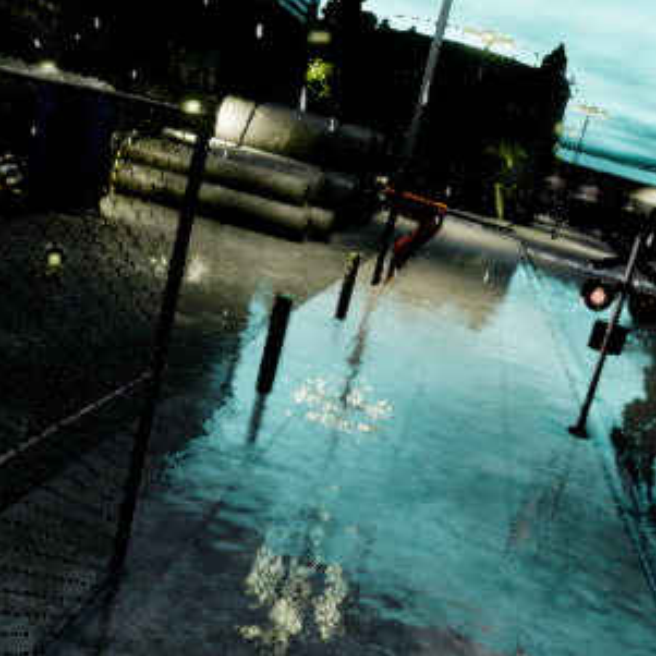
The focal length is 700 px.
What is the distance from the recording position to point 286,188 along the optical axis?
2056cm

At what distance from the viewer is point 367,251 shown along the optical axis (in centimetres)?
2199

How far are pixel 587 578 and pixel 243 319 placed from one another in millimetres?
7254

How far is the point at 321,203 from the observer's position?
2419 centimetres

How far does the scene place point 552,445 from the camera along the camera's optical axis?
8.77 m

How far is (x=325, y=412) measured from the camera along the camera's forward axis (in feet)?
27.2

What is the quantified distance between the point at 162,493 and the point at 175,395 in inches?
80.1

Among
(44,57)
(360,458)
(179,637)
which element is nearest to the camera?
(179,637)

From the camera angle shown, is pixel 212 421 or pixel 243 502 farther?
pixel 212 421

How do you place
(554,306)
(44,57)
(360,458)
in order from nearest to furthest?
(360,458)
(44,57)
(554,306)

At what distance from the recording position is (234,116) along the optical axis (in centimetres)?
2589

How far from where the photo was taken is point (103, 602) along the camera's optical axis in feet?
15.3

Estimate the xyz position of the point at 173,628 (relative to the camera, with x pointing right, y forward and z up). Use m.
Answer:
(-0.88, 4.55, -1.81)

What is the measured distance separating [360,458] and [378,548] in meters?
1.59

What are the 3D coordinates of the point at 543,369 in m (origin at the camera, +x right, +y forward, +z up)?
(4.01, 12.38, -0.76)

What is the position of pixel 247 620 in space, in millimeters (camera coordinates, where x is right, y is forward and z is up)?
(-465, 4717, -1858)

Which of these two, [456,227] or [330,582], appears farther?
[456,227]

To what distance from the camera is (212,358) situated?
9.67 meters

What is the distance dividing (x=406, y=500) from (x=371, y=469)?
59cm

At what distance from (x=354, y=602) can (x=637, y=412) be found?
28.8ft

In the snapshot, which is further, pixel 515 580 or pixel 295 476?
pixel 295 476

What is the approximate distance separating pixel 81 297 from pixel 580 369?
30.5 feet

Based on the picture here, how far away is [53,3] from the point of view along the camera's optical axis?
1738 cm
